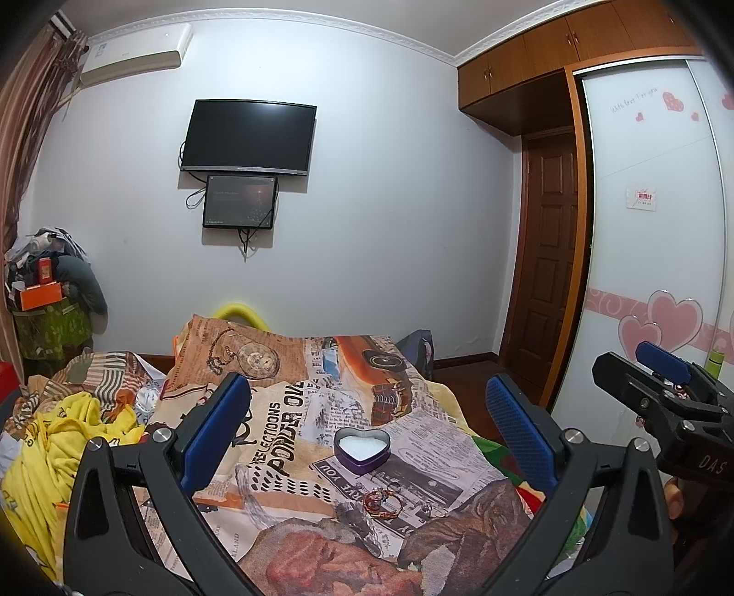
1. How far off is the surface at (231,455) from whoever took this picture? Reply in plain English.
Roughly 36 centimetres from the viewpoint.
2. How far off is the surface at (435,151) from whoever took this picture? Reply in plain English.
Roughly 172 centimetres from the viewpoint.
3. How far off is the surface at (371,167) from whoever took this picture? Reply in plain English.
Roughly 159 centimetres from the viewpoint.
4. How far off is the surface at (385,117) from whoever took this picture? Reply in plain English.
Roughly 154 centimetres from the viewpoint.
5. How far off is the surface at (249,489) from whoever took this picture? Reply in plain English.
Roughly 28 centimetres from the viewpoint.
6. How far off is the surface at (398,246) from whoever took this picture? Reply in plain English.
Roughly 177 centimetres from the viewpoint.
